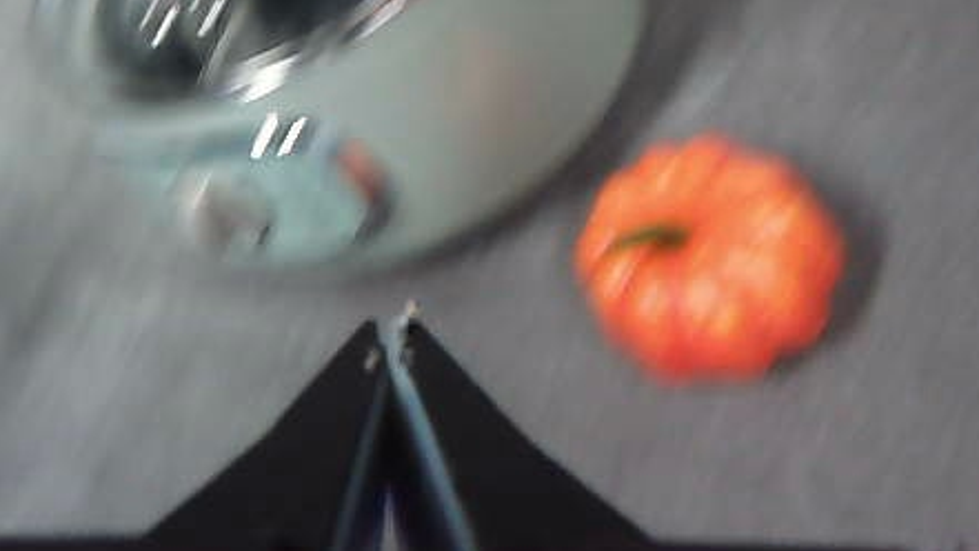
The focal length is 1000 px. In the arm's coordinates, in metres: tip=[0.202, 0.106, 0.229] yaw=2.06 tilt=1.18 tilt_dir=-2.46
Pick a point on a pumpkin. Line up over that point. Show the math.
Pumpkin: pixel (711, 256)
Where the gripper would land: below the picture
Error right in the picture ≈ 0.036 m
Error up in the picture ≈ 0.123 m
Picture right, in the arm's axes = (cos(yaw), sin(yaw)) = (cos(2.06), sin(2.06)) = (-0.470, 0.883)
Picture up, in the arm's axes = (-sin(yaw), cos(yaw)) = (-0.883, -0.470)
Move = error right × picture right + error up × picture up = 0.036 × (-0.470, 0.883) + 0.123 × (-0.883, -0.470) = (-0.126, -0.026) m
Target = tip + move = (0.202, 0.106) + (-0.126, -0.026) = (0.076, 0.080) m
Distance to move = √((-0.126)² + (-0.026)²) = 0.129 m
Lined up before the move (within 0.02 m)? 0.129 ≥ 0.02, so no
